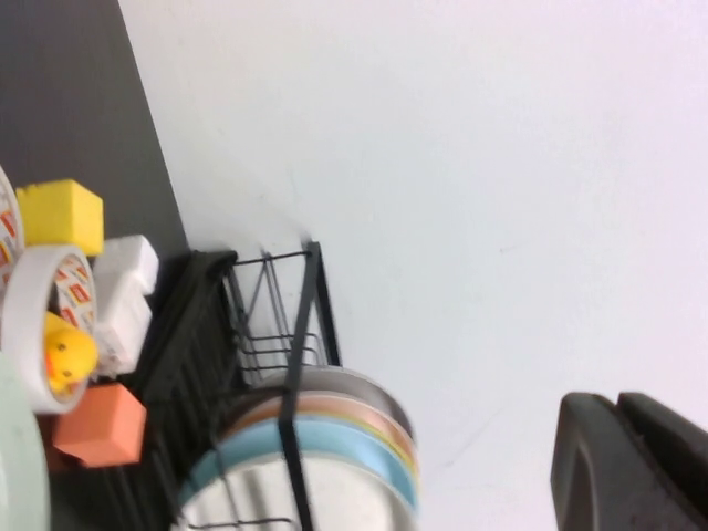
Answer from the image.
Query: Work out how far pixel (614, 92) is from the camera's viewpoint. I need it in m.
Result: roughly 0.645 meters
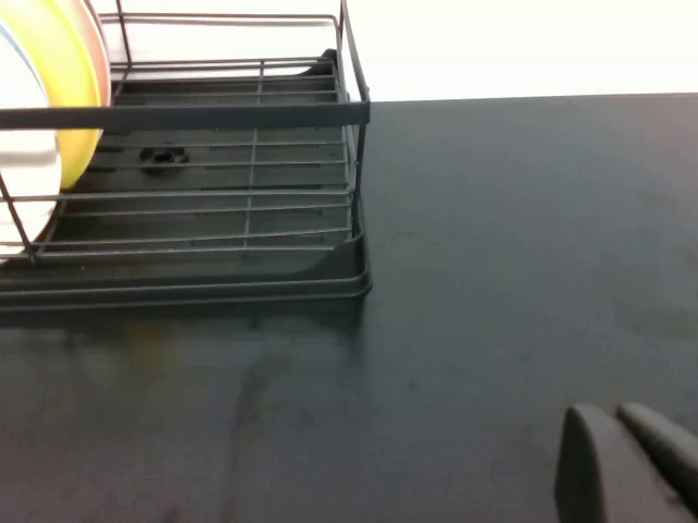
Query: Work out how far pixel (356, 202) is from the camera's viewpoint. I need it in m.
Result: roughly 0.422 meters
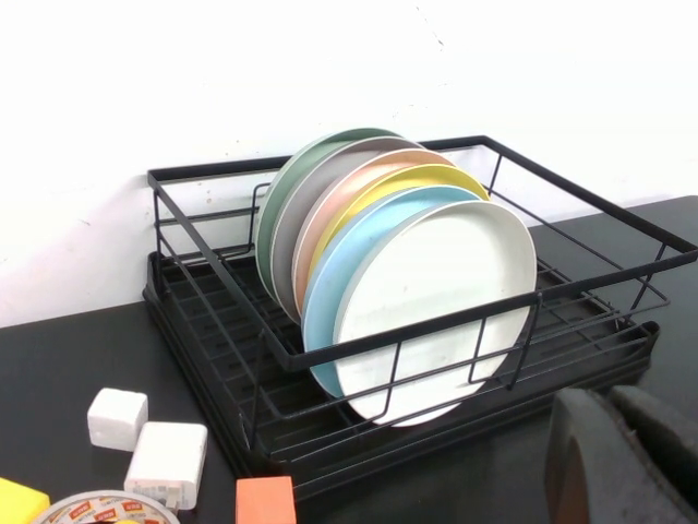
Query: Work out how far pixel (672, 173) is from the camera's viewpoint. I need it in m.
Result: roughly 1.051 meters
